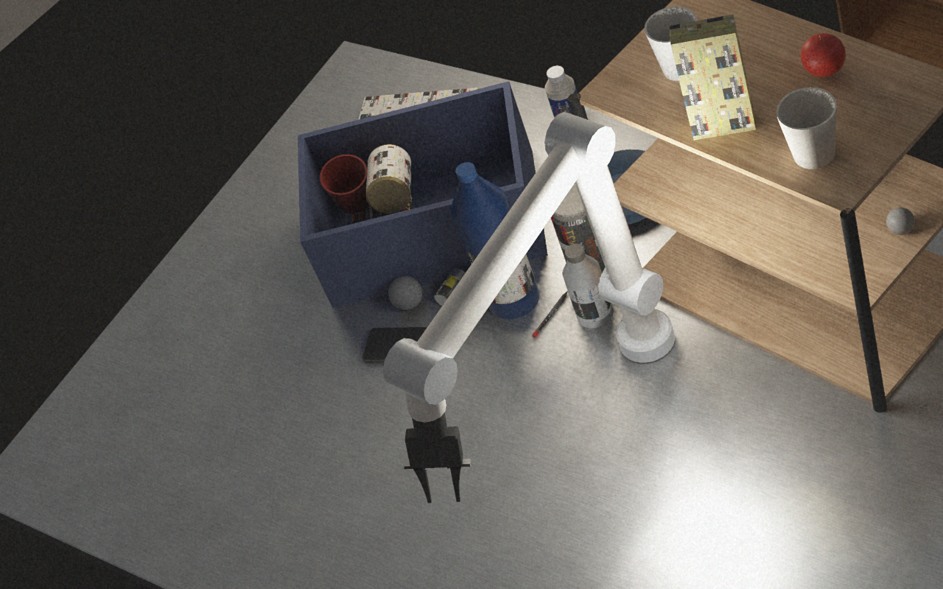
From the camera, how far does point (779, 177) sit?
8.364 feet

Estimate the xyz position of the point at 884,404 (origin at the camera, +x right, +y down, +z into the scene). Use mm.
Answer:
(607, 162, 2765)

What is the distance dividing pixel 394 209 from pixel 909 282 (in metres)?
0.844

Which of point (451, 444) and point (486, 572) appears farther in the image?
point (486, 572)

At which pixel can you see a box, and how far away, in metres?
[712,76], 2.548 metres

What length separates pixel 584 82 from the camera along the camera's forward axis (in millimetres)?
4690

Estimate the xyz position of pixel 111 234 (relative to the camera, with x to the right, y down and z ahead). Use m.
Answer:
(-0.914, -0.153, 4.782)

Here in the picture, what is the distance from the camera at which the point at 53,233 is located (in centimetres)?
484.3

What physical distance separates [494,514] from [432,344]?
17.41 inches

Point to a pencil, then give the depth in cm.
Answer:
[549, 315], 306.1 cm

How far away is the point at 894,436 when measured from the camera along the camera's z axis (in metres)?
2.742

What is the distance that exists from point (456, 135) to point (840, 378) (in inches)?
33.05

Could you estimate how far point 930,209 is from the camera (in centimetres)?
271.8

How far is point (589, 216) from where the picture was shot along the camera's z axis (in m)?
2.734

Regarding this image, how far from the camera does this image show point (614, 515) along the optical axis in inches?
109.47

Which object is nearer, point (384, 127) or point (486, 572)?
point (486, 572)

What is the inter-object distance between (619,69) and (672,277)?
419 mm

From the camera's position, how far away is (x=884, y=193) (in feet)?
9.059
